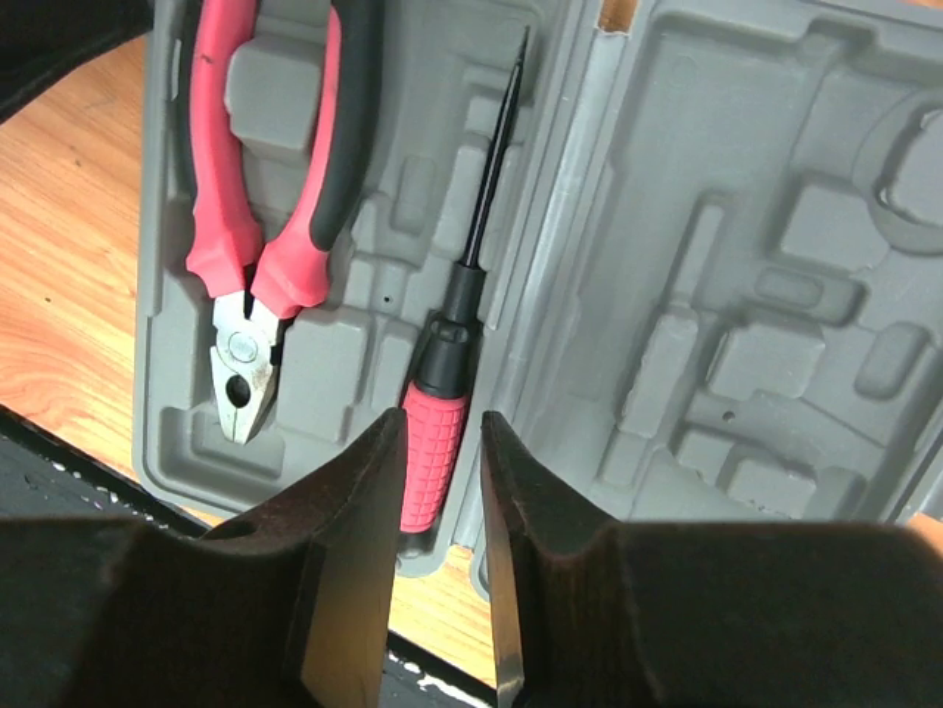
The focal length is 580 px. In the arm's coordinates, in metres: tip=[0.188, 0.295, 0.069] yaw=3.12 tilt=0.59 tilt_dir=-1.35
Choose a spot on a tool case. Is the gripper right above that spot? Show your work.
Tool case: at (712, 310)
Spot straight below the gripper: (464, 380)
Gap right in the image ≈ 0.076 m
Gap up in the image ≈ 0.024 m
Image right, in the arm's axes = (cos(yaw), sin(yaw)) = (cos(3.12), sin(3.12)) = (-1.000, 0.022)
Image up, in the arm's axes = (-sin(yaw), cos(yaw)) = (-0.022, -1.000)
Move = gap right × image right + gap up × image up = 0.076 × (-1.000, 0.022) + 0.024 × (-0.022, -1.000) = (-0.077, -0.022) m
Goal = tip + move = (0.188, 0.295) + (-0.077, -0.022) = (0.111, 0.273) m
Distance to move = √((-0.077)² + (-0.022)²) = 0.080 m
Lined up (within 0.02 m)? 0.080 ≥ 0.02, so no
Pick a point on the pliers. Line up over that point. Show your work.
Pliers: at (292, 280)
Spot straight below the gripper: (464, 380)
Gap right in the image ≈ -0.053 m
Gap up in the image ≈ 0.031 m
Image right, in the arm's axes = (cos(yaw), sin(yaw)) = (cos(3.12), sin(3.12)) = (-1.000, 0.022)
Image up, in the arm's axes = (-sin(yaw), cos(yaw)) = (-0.022, -1.000)
Move = gap right × image right + gap up × image up = -0.053 × (-1.000, 0.022) + 0.031 × (-0.022, -1.000) = (0.052, -0.032) m
Goal = tip + move = (0.188, 0.295) + (0.052, -0.032) = (0.240, 0.263) m
Distance to move = √(0.052² + (-0.032)²) = 0.061 m
Lined up to begin with (within 0.02 m)? 0.061 ≥ 0.02, so no
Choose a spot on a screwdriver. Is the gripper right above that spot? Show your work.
Screwdriver: at (436, 394)
Spot straight below the gripper: (464, 380)
Gap right in the image ≈ -0.008 m
Gap up in the image ≈ -0.004 m
Image right, in the arm's axes = (cos(yaw), sin(yaw)) = (cos(3.12), sin(3.12)) = (-1.000, 0.022)
Image up, in the arm's axes = (-sin(yaw), cos(yaw)) = (-0.022, -1.000)
Move = gap right × image right + gap up × image up = -0.008 × (-1.000, 0.022) + (-0.004) × (-0.022, -1.000) = (0.008, 0.004) m
Goal = tip + move = (0.188, 0.295) + (0.008, 0.004) = (0.196, 0.299) m
Distance to move = √(0.008² + 0.004²) = 0.009 m
Lined up (within 0.02 m)? 0.009 < 0.02, so yes
